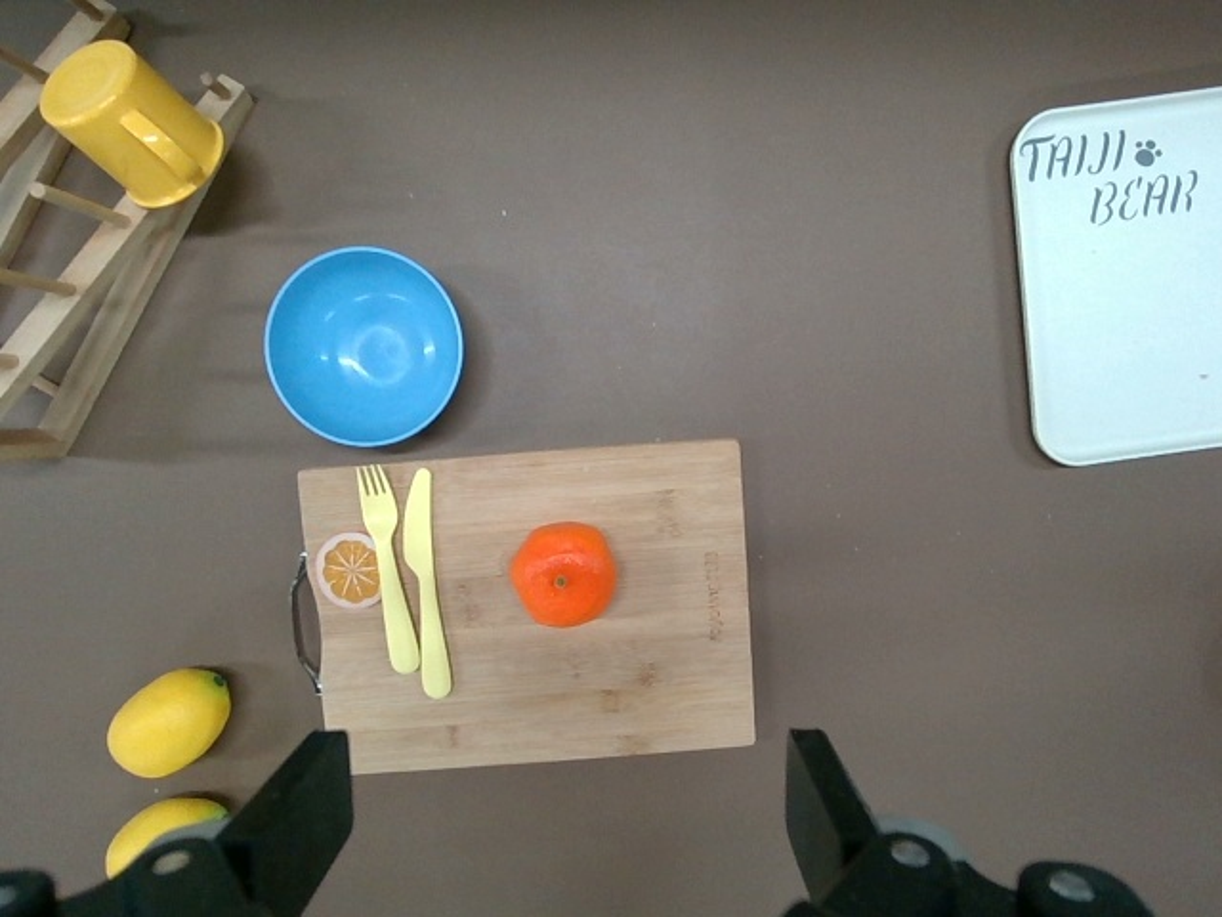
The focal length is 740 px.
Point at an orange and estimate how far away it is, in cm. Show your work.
Position in the image: (562, 572)
Endpoints: (548, 526), (580, 624)
Size in pixels = sqrt((580 - 548)^2 + (624 - 526)^2) = 103 px
Real size: about 7.1 cm
Depth = focal length * real size / size in pixels = 740 * 7.1 / 103 = 51.0 cm
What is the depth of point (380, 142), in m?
0.540
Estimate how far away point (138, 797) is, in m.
0.574
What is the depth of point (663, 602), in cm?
55.9
